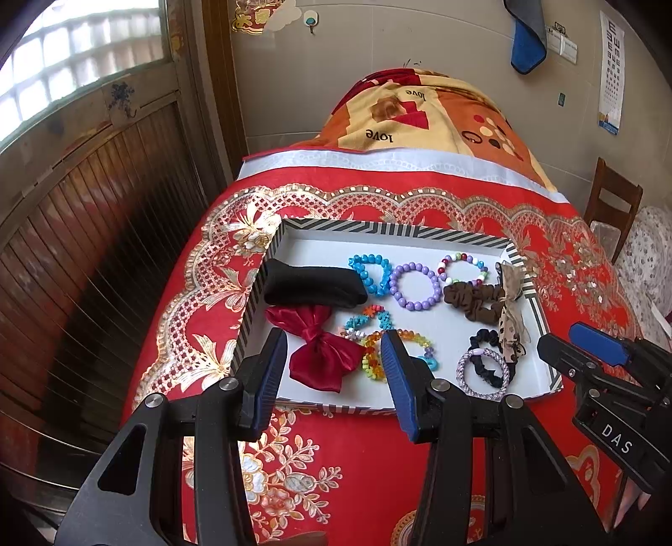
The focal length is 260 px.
**Question:** Tell me if point [349, 217] is farther away than point [488, 143].
**Answer:** no

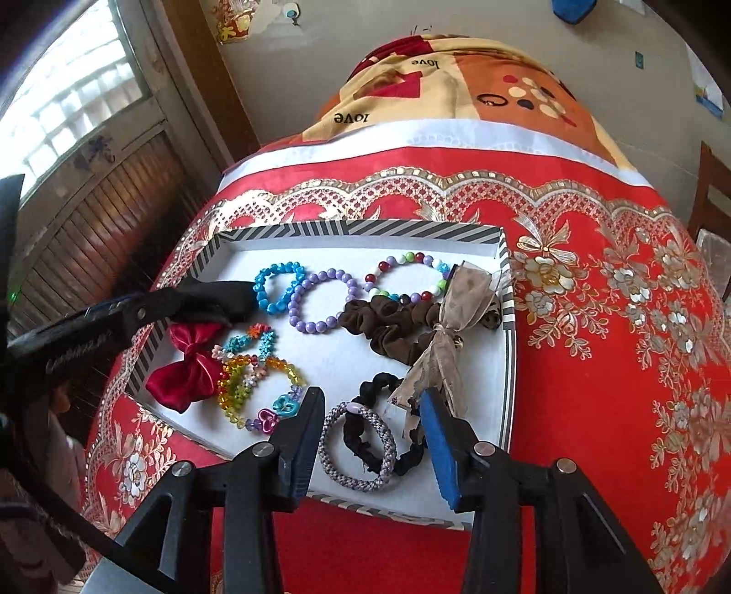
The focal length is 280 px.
**Question:** Tell me if point [409, 214] is farther away than point [489, 393].
**Answer:** yes

